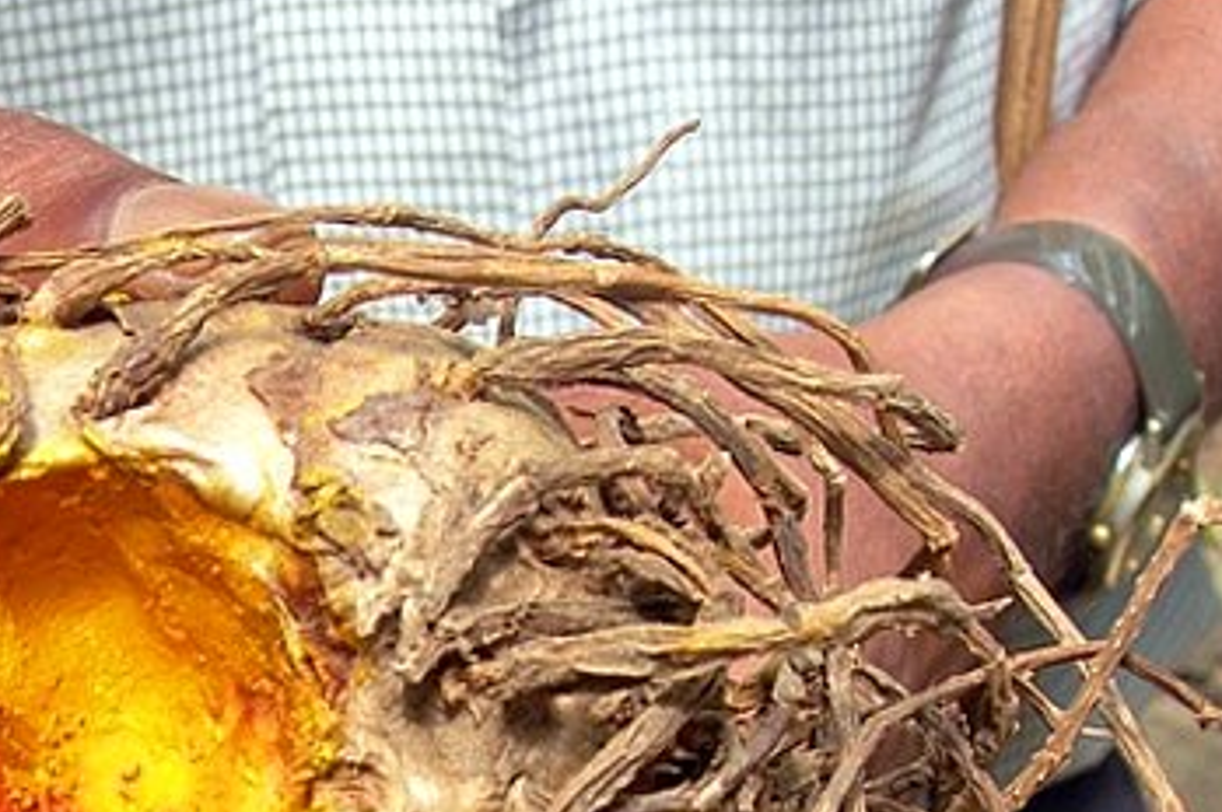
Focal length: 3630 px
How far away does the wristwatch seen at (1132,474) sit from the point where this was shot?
about 451 millimetres
